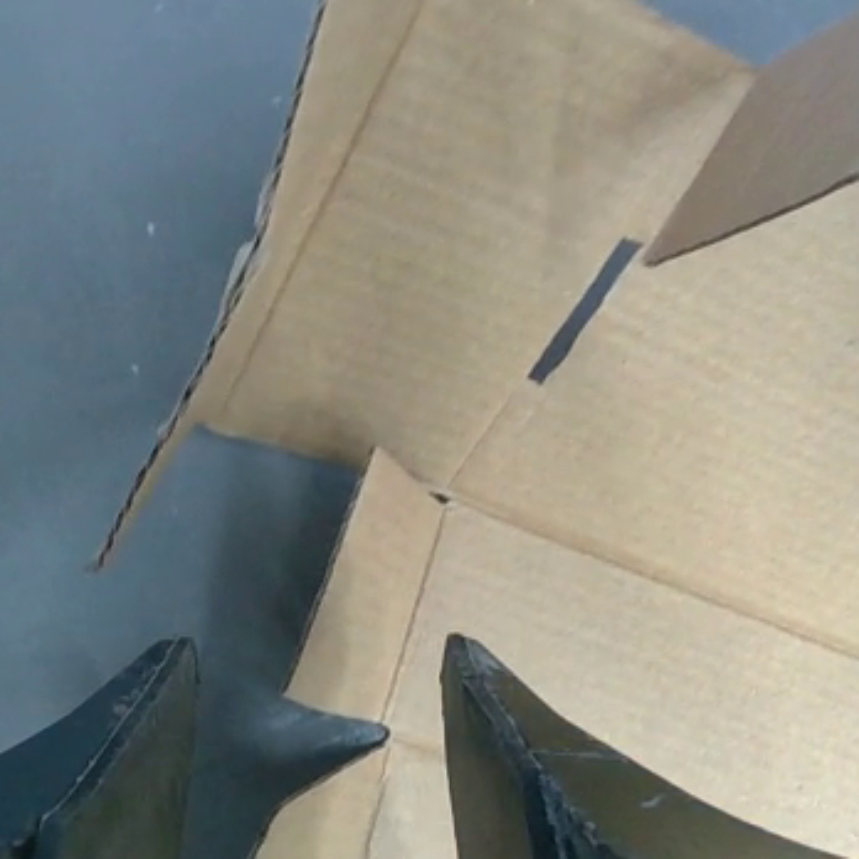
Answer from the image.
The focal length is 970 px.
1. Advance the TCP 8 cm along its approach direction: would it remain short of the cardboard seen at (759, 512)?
No.
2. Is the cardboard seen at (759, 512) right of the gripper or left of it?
Right.
